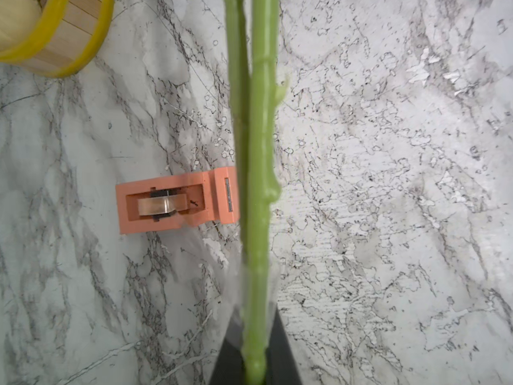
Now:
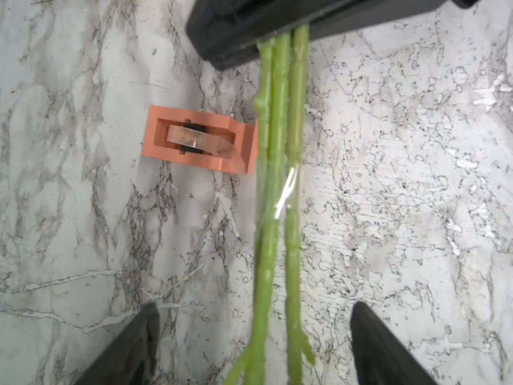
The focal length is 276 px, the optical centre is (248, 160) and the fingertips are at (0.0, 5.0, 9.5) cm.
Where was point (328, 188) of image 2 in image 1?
[303, 202]
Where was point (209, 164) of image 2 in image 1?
[185, 221]
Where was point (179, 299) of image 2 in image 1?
[200, 351]
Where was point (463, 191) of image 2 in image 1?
[425, 166]
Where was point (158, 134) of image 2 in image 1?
[130, 209]
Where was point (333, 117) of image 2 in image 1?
[289, 135]
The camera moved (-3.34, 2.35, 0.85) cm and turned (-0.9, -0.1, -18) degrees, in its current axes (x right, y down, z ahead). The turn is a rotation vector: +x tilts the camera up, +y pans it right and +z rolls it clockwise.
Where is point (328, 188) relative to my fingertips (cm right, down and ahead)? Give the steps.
Same point in image 1: (303, 202)
Lens distortion: small
Corrected for the turn = (303, 202) rotated by (0.9, 0.1, 18) degrees = (288, 213)
Parallax in x = 288 − 328 = -40 px
Pixels from centre = 288 − 248 = 40 px
Depth = (focal length × move right − pixels from centre × move ahead) / parallax = (276 × (-3.34) − 40 × 0.85) / (-40) = (-921.84 − 34) / (-40) = -955.84 / (-40) = 23.9 cm
Right of the camera ≈ 6.9 cm
Down from the camera ≈ 2.2 cm
Offset = (right, down, depth) − fingertips = (6.9, 2.2, 23.9) − (0.0, 5.0, 9.5) = (6.9, -2.8, 14.4) cm
Between the fingers? no
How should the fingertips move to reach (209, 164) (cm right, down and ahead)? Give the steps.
Same point in image 1: (185, 221)
Lens distortion: small
Corrected for the turn = (185, 221) rotated by (0.9, 0.1, 18) degrees = (171, 194)
Parallax in x = 171 − 209 = -38 px
Pixels from centre = 171 − 248 = -77 px
Depth = (focal length × move right − pixels from centre × move ahead) / parallax = (276 × (-3.34) − (-77) × 0.85) / (-38) = (-921.84 − (-65.45)) / (-38) = -856.39 / (-38) = 22.5 cm
Right of the camera = (x − centre x) × depth / focal length = (209 − 248) × 22.5 / 276 = -3.2 cm
Down from the camera = (y − centre y) × depth / focal length = (164 − 160) × 22.5 / 276 = 0.3 cm
Offset = (right, down, depth) − fingertips = (-3.2, 0.3, 22.5) − (0.0, 5.0, 9.5) = (-3.2, -4.7, 13.0) cm
Between the fingers? no
